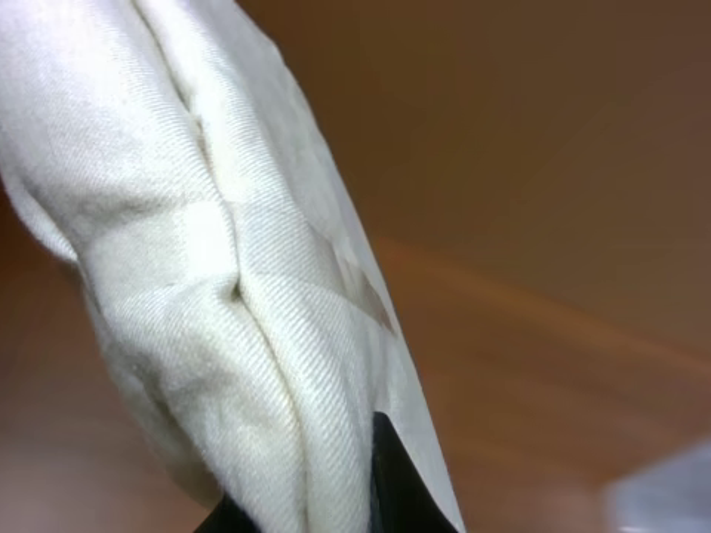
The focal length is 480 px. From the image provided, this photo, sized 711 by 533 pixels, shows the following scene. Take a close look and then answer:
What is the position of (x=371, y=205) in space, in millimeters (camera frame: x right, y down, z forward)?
(14, -58, 459)

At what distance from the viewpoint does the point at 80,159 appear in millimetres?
76

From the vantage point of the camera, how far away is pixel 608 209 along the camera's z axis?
42.5 centimetres

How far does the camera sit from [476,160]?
1.326 feet

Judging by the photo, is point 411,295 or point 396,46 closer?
point 396,46

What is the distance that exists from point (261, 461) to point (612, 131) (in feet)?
1.261

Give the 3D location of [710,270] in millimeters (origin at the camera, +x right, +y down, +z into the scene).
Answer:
(334, 4, 465)

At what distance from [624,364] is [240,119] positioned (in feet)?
1.807

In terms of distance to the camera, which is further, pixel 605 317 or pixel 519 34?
pixel 605 317

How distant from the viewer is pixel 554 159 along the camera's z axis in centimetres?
39.3

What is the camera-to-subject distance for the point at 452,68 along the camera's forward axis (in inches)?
13.59

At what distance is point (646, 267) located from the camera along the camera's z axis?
0.474 meters

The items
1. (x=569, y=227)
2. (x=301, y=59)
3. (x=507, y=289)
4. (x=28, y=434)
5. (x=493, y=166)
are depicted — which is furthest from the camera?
(x=507, y=289)

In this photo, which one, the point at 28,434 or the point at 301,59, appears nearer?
the point at 28,434

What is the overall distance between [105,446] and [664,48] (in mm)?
440

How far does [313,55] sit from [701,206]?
0.340 meters

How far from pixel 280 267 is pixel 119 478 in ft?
0.938

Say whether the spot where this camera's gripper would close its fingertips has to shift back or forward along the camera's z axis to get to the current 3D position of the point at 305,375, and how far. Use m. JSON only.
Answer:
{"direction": "back", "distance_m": 0.022}

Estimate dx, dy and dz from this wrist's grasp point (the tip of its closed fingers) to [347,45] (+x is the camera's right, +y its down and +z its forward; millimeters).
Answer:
(-1, -192, 247)

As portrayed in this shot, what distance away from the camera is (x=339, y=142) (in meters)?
0.409

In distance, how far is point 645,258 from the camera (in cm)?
46.5

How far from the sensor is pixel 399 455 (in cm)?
7.5

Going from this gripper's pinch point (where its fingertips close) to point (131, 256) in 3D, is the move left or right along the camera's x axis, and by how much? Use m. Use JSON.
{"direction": "left", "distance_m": 0.031}

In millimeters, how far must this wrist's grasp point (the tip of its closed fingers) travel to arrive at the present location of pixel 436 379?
346

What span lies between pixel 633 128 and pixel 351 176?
222 millimetres

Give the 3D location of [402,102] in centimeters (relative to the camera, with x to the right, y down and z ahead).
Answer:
(3.6, -12.6, 37.2)

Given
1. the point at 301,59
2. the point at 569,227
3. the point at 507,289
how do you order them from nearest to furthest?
the point at 301,59
the point at 569,227
the point at 507,289
